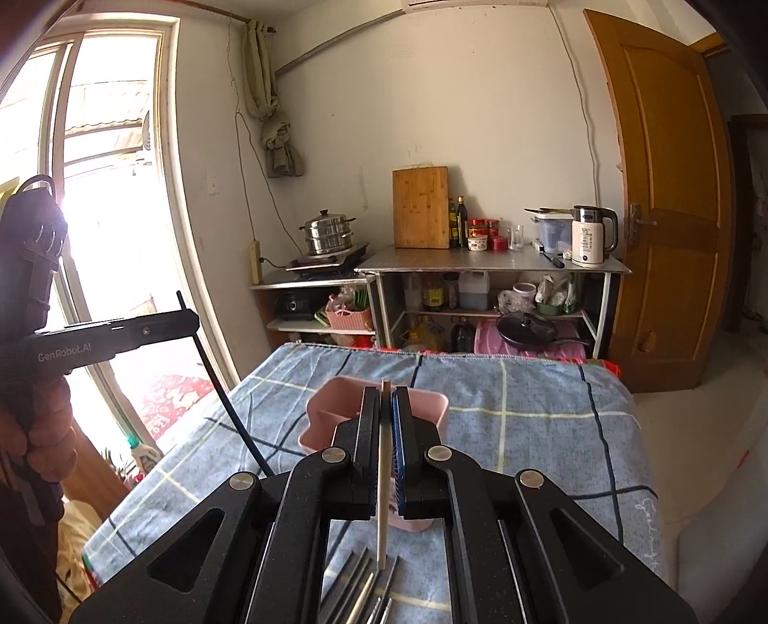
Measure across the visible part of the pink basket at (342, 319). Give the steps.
True size ≈ 23.6 cm
Opposite edges: (325, 313), (372, 322)
Apparent size = √((372 - 325)² + (322 - 313)²) = 48 px
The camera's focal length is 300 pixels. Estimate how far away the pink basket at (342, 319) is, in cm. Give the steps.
Depth = focal length × true size / apparent size = 300 × 23.6 / 48 = 147.5 cm
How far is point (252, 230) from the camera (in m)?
1.465
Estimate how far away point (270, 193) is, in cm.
153.8
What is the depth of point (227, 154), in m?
1.217
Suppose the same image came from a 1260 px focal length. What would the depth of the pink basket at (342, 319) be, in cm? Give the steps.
Depth = focal length × true size / apparent size = 1260 × 23.6 / 48 = 619.5 cm
